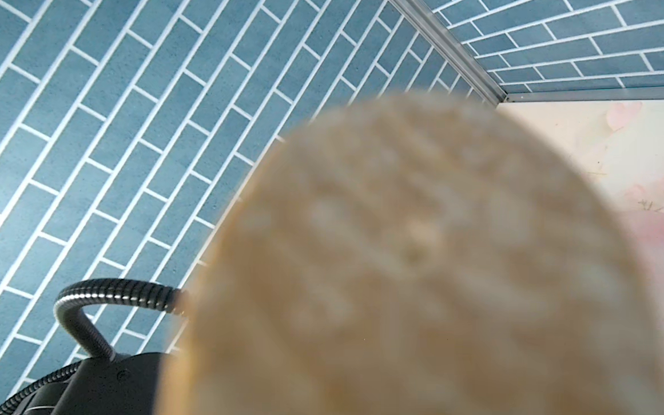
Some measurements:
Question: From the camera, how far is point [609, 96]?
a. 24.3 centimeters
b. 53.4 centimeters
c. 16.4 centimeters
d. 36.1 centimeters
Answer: b

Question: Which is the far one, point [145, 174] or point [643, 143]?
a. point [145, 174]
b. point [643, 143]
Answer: a

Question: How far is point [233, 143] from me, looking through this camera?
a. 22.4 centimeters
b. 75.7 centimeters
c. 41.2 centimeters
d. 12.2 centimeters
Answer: b

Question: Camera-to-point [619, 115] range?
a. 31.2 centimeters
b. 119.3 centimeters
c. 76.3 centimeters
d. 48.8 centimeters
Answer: d

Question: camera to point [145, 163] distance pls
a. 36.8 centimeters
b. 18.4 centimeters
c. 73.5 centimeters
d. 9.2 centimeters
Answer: c

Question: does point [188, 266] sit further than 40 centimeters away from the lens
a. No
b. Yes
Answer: b

